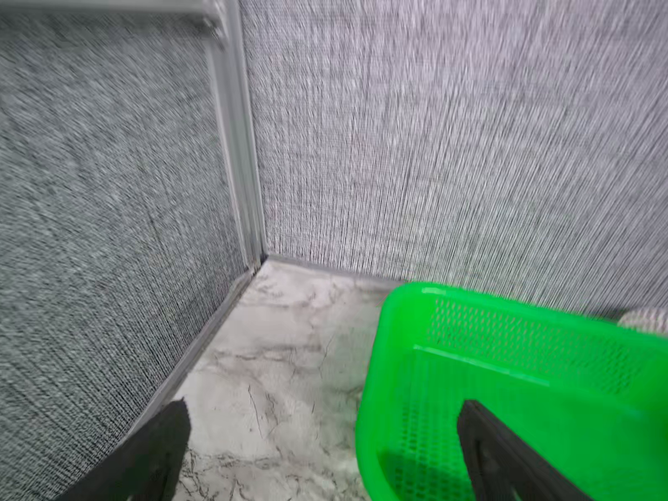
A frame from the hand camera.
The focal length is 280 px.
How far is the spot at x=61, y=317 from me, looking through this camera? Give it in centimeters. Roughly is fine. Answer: Estimated at 27 centimeters.
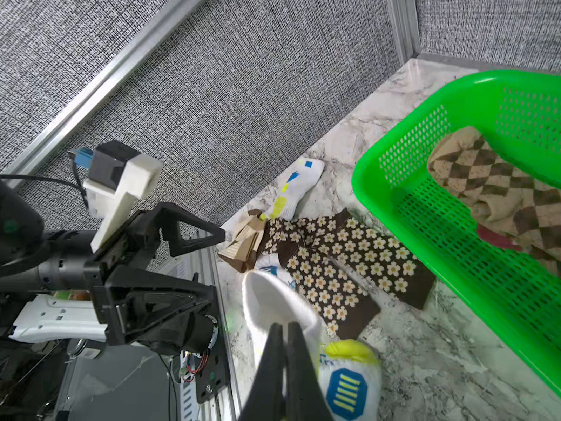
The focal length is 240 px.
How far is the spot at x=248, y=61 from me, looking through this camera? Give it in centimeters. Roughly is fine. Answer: Estimated at 55 centimeters.
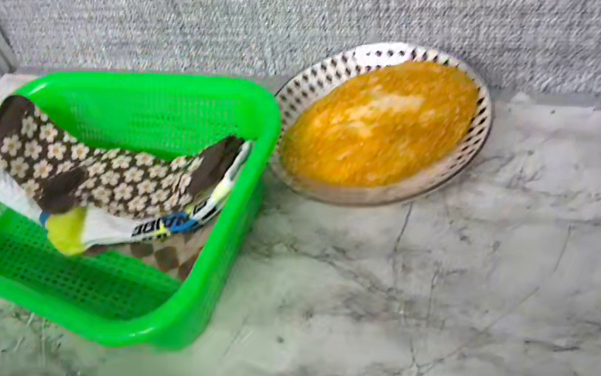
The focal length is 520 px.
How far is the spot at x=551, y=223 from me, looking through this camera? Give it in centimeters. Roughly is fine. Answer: Estimated at 47 centimeters.
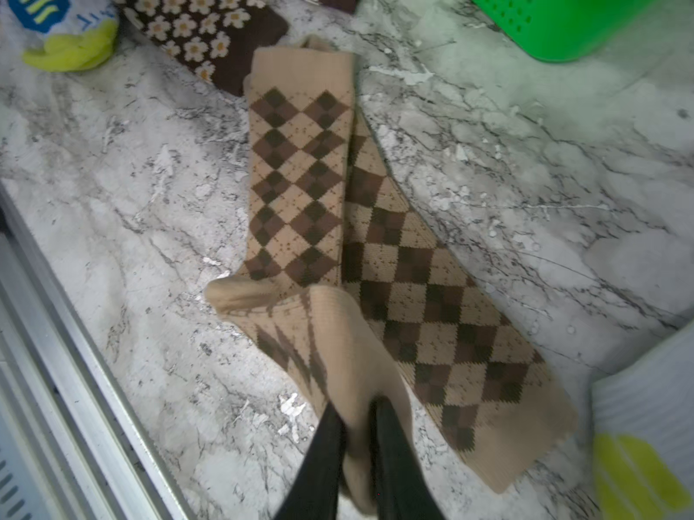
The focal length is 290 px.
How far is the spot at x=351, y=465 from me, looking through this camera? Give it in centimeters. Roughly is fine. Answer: Estimated at 8 centimeters.
